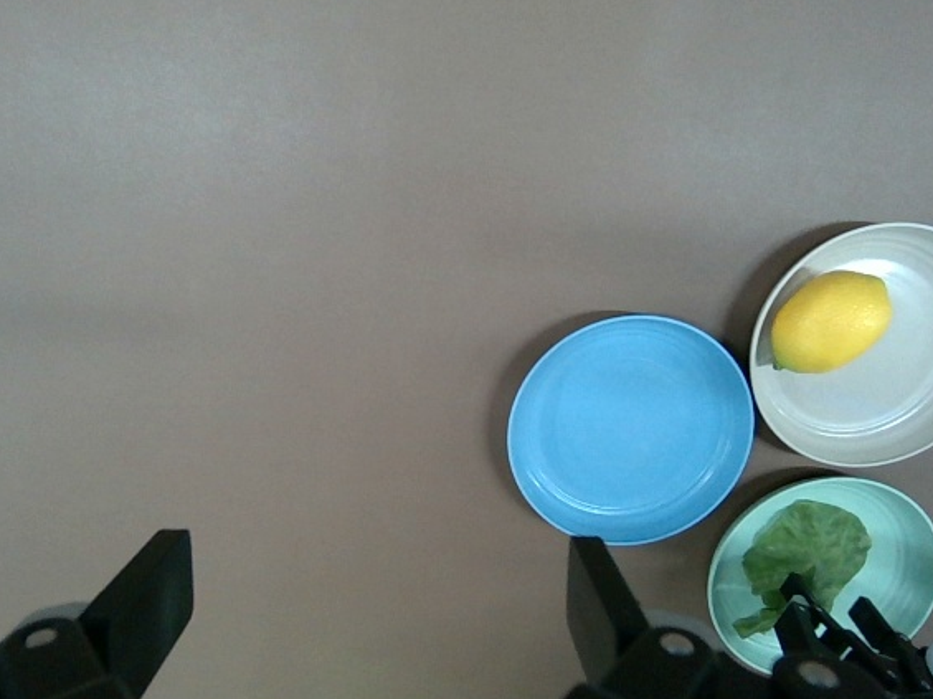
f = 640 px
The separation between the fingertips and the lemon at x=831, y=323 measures 41.9 cm.
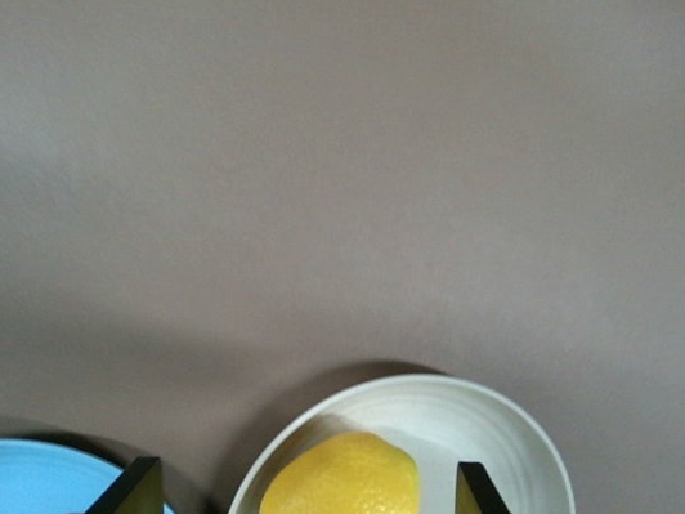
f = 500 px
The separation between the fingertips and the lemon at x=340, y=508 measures 5.8 cm.
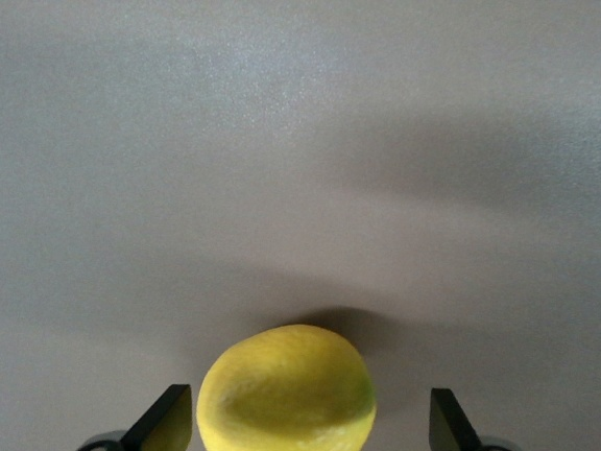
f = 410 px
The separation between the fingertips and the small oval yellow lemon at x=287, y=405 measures 2.2 cm.
